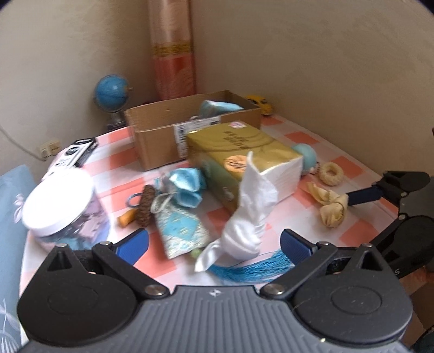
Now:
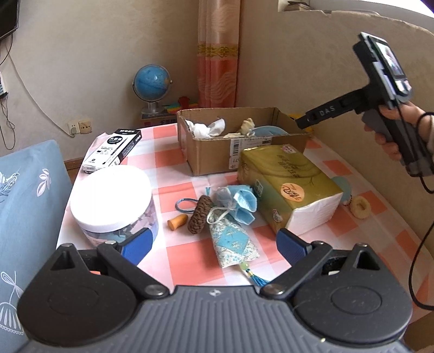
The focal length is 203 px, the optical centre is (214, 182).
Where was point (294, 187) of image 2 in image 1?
[242, 158]
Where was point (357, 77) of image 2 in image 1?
[307, 44]
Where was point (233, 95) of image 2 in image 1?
[192, 91]
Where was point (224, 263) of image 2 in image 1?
[171, 252]
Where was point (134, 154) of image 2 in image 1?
[91, 162]
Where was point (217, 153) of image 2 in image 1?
[163, 143]
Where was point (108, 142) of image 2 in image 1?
[66, 154]
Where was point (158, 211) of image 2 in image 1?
[109, 211]
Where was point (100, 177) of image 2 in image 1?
[49, 184]
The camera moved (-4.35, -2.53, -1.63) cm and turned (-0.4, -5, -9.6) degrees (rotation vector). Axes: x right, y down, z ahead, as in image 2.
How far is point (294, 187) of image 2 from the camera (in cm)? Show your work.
Match in image 1: (242, 158)
Lens distortion: too large to triangulate
Depth by eye ≈ 22.5 cm
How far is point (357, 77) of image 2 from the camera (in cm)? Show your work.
Match in image 1: (307, 44)
Lens distortion: too large to triangulate
Depth by eye ≈ 31.4 cm
